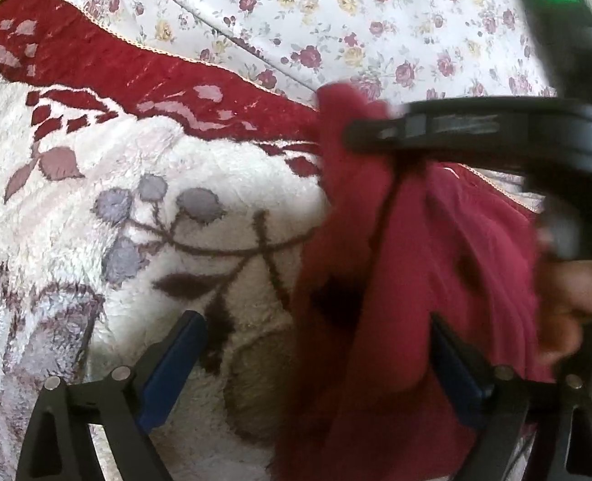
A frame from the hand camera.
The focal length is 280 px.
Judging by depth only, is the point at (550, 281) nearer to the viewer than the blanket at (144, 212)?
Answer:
yes
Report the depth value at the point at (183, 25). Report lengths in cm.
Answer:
22.4 cm.
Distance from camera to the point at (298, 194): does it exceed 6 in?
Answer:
yes
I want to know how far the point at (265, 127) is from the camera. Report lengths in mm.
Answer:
Maybe 223 mm.
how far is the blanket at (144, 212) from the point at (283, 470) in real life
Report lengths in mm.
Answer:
They're about 143 mm apart.
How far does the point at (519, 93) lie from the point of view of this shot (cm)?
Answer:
Somewhere near 27.5 cm.
